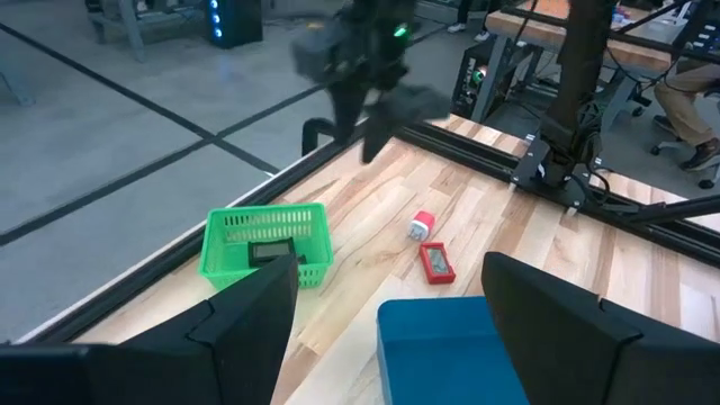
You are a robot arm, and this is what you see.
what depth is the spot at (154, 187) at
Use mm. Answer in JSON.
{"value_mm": 1942}
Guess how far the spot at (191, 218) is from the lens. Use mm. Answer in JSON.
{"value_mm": 1786}
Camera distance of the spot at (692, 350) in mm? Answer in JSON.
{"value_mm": 46}
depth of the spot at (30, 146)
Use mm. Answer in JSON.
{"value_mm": 2120}
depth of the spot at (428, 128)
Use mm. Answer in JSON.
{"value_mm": 798}
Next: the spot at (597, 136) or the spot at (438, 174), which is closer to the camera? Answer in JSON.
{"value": "spot at (597, 136)"}
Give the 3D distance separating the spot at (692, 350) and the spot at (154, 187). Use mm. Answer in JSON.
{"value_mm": 2224}
